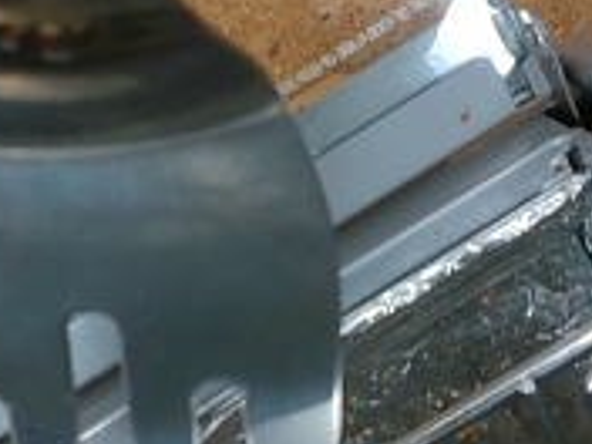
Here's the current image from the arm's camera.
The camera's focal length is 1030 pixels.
Input: how far is it the surface at (519, 18) to the surface at (496, 48)
A rough figure will do. Use a full sentence.
Output: The segment joining the surface at (519, 18) and the surface at (496, 48) has a length of 7 mm.
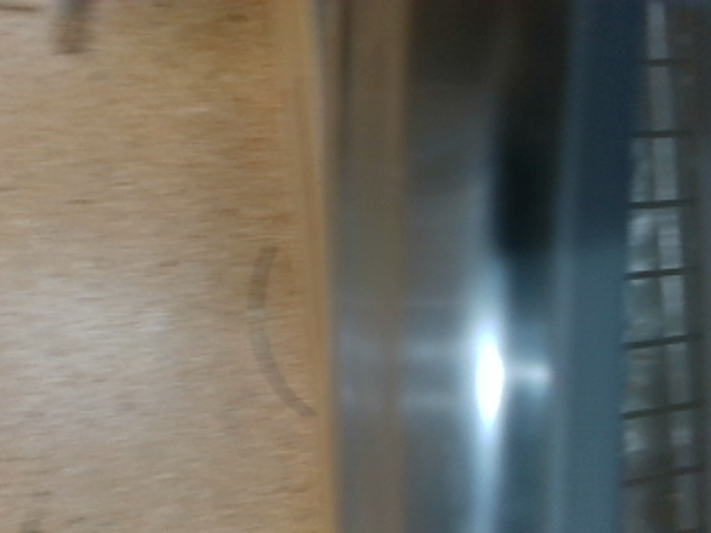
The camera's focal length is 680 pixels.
Input: how far is it the surface at (138, 34) to the surface at (294, 94)
A rough figure will do. Use a full sentence.
Output: The segment joining the surface at (138, 34) and the surface at (294, 94) has a length of 64 mm.
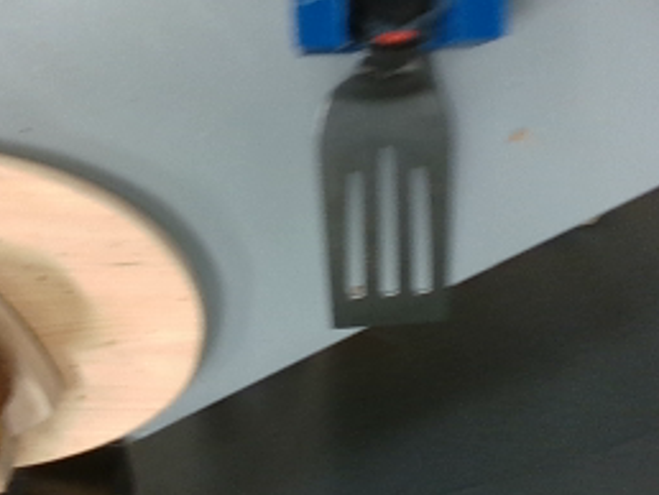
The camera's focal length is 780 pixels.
Input: how far is it the surface at (458, 207) to the surface at (376, 75)
A rough figure will do. Use a full sentence.
Output: The segment joining the surface at (458, 207) and the surface at (376, 75) has a length of 56 mm.
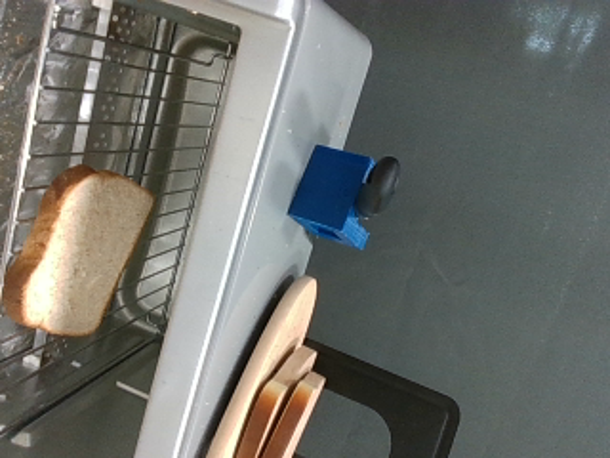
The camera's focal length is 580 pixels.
Input: how far is it the surface at (435, 294) to the surface at (71, 317)
A rough figure will do. Use a full sentence.
Output: The segment joining the surface at (435, 294) and the surface at (71, 317) has a length of 370 mm.
